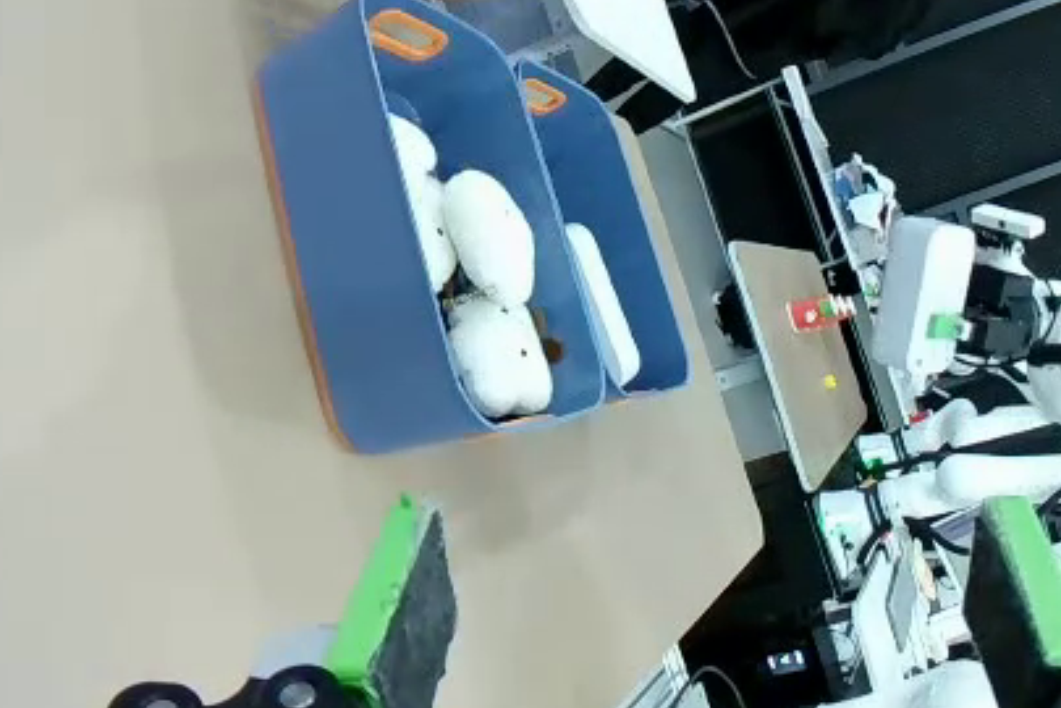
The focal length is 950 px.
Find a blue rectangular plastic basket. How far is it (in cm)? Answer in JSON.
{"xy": [362, 205], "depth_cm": 49.9}
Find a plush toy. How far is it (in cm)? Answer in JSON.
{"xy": [496, 347], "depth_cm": 62.3}
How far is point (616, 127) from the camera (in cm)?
92.1
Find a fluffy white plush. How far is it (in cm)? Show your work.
Location: (491, 232)
Opposite edges: (467, 172), (518, 304)
Size in the image = √((518 - 467)² + (304 - 172)²) = 142 px
Actual size ≈ 9.5 cm
Depth = focal length × actual size / size in the image = 950 × 9.5 / 142 = 63.6 cm
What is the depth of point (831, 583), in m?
2.213
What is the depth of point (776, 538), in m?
2.317
